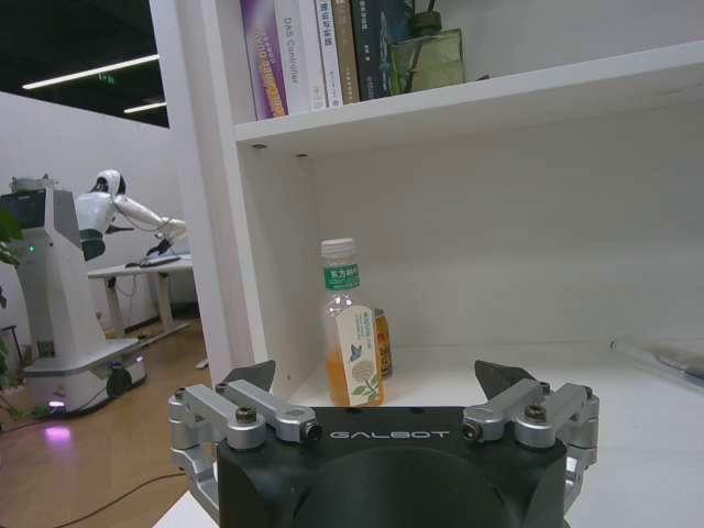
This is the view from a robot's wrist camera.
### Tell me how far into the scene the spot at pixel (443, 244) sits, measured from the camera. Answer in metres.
Approximately 0.68 m

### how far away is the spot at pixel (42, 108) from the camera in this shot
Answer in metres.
Approximately 3.60 m

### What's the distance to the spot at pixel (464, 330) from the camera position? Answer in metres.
Approximately 0.69 m

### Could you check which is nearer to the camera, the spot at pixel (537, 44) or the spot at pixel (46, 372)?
The spot at pixel (537, 44)

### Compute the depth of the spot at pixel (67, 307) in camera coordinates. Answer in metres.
Approximately 2.38 m

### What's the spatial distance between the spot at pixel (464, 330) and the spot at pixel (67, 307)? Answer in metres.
Approximately 2.44 m

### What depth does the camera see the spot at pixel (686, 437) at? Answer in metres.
Approximately 0.39 m

